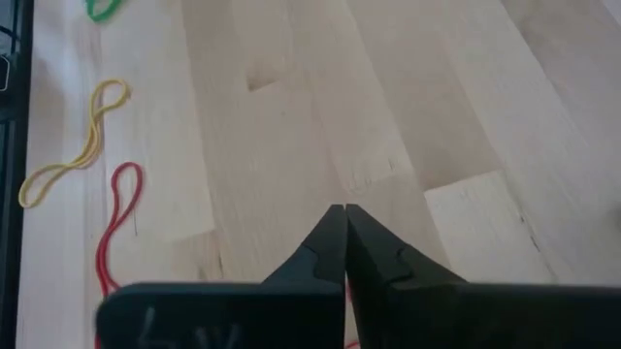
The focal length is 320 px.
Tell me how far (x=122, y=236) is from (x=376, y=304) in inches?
9.30

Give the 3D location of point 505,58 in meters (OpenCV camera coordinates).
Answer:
(0.126, -0.075, 0.202)

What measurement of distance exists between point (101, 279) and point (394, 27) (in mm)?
287

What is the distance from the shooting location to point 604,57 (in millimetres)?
186

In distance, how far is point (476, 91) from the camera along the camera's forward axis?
20.1cm

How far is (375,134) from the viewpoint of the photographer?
21.1 centimetres

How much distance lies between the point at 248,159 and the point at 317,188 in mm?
57

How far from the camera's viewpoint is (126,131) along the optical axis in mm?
269

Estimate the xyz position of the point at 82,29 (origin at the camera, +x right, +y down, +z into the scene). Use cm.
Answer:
(-23.3, -15.0, 32.3)

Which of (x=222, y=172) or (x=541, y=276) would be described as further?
(x=222, y=172)

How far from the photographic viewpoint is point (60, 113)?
29.8 cm

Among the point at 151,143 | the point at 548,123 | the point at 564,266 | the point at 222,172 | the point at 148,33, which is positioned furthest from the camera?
the point at 148,33

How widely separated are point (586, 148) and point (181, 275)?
0.26 metres

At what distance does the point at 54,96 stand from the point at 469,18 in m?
0.37

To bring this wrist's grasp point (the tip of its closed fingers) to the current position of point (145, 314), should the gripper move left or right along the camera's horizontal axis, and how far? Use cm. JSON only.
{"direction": "left", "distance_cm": 2.9}

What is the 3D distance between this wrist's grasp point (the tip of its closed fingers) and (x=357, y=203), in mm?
94

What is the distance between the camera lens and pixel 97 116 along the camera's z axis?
0.931 ft

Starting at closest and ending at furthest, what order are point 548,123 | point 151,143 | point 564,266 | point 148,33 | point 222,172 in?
point 564,266, point 548,123, point 222,172, point 151,143, point 148,33

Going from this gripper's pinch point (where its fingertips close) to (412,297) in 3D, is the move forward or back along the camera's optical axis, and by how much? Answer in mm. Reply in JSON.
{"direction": "back", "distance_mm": 58}

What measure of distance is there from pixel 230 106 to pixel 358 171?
115mm

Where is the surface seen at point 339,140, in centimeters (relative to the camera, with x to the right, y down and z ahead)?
(2.1, -2.4, 21.6)

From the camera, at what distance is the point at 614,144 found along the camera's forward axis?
173 mm

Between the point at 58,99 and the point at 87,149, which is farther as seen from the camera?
the point at 58,99

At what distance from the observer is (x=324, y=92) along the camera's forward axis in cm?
22.9

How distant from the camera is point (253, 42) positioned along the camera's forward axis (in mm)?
259

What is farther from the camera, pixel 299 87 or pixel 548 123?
pixel 299 87

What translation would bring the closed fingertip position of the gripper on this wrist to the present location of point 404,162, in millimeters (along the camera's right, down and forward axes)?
(50, -26, 92)
